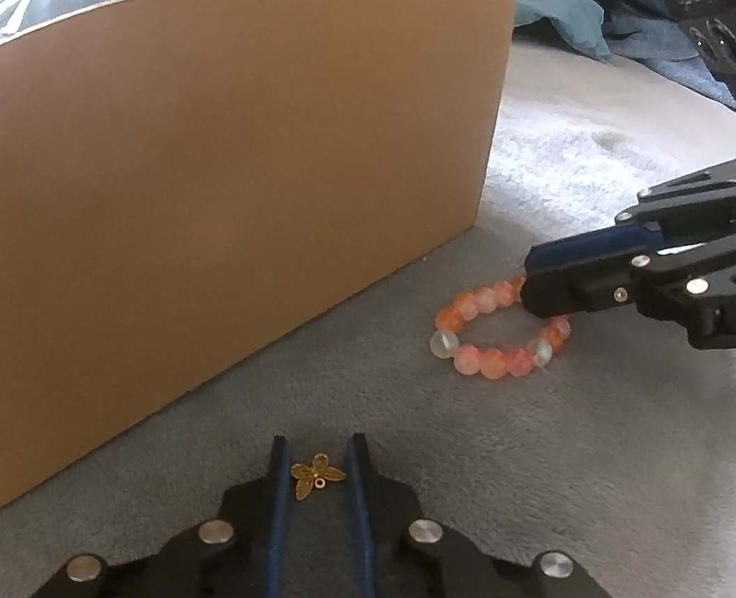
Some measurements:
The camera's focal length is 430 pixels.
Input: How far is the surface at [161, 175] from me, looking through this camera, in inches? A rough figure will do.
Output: Estimated at 3in.
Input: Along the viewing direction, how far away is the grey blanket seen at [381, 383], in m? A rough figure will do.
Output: 0.13m or so.
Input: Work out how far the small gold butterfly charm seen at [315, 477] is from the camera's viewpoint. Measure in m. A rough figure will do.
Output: 0.10m from the camera.
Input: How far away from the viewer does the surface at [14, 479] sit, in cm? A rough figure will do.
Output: Approximately 8cm.
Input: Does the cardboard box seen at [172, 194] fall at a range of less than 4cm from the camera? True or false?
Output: false
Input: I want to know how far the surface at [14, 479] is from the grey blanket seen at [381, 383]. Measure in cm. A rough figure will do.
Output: Best guess: 12cm.
